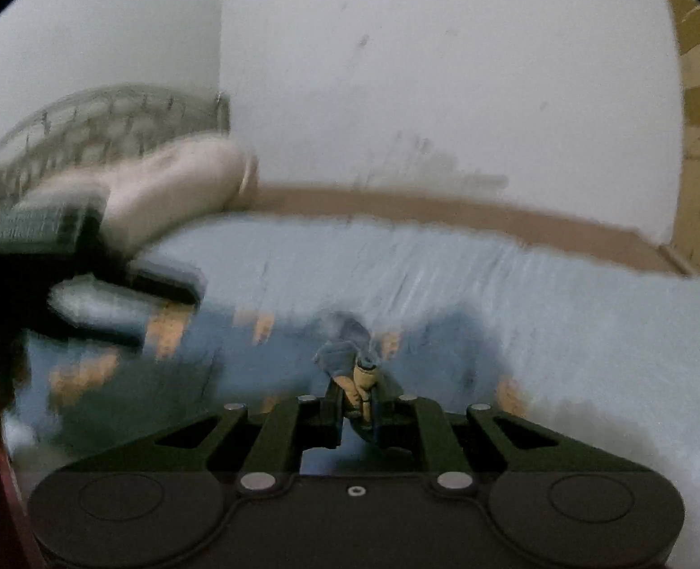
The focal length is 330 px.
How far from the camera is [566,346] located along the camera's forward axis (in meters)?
0.246

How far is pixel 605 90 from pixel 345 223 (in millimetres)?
1170

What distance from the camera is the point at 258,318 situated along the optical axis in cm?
30.1

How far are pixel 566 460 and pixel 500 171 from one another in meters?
1.360

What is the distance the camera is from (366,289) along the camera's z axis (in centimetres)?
37.6

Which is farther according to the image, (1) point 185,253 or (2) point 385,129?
(2) point 385,129

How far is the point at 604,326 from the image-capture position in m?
0.266

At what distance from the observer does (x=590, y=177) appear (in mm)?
1001

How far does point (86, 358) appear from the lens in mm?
236

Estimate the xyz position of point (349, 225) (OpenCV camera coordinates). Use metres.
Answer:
(-0.001, -0.110, 0.622)

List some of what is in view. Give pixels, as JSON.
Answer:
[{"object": "pants", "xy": [348, 353]}]

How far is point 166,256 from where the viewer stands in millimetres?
536

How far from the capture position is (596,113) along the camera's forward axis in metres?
0.889

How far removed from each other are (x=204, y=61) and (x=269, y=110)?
0.600 meters

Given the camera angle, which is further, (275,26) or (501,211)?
(275,26)

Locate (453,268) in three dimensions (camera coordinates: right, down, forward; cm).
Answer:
(12.4, -1.9, 39.3)

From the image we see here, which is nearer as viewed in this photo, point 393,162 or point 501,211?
point 501,211

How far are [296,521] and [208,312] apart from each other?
29.8cm
